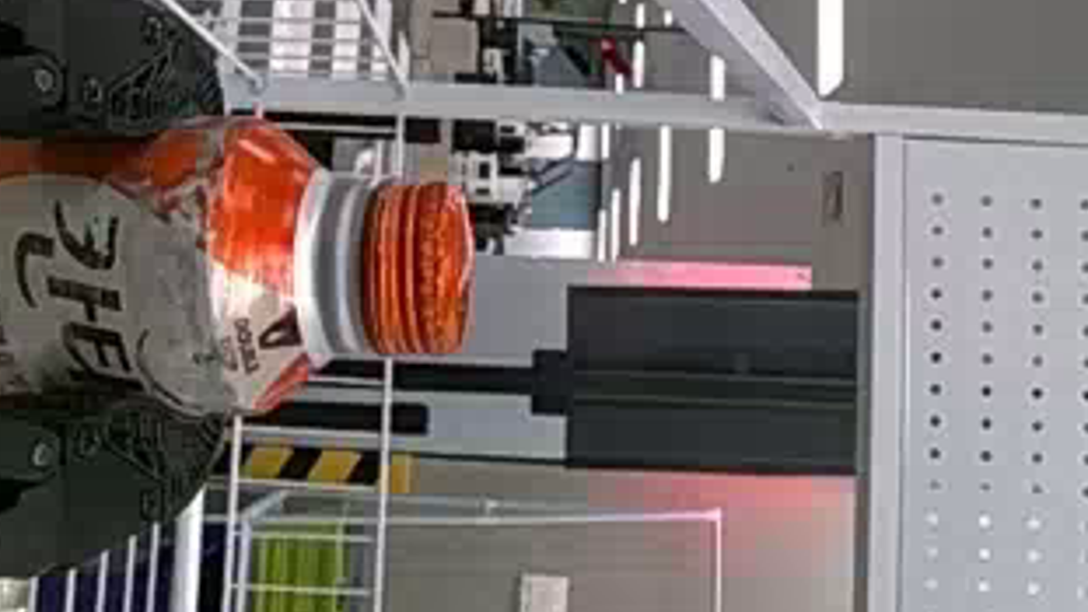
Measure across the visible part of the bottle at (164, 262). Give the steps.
True size ~ 4.5 cm
Opposite edges: (164, 134), (164, 396)
Size in pixels = 396 - 134 = 262 px
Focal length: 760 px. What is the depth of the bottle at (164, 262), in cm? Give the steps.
Depth = focal length * true size / size in pixels = 760 * 4.5 / 262 = 13.1 cm
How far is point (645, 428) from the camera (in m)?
1.345
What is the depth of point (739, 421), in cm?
133.5
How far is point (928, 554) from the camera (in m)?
0.372
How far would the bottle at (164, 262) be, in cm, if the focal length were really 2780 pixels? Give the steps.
Depth = focal length * true size / size in pixels = 2780 * 4.5 / 262 = 47.7 cm
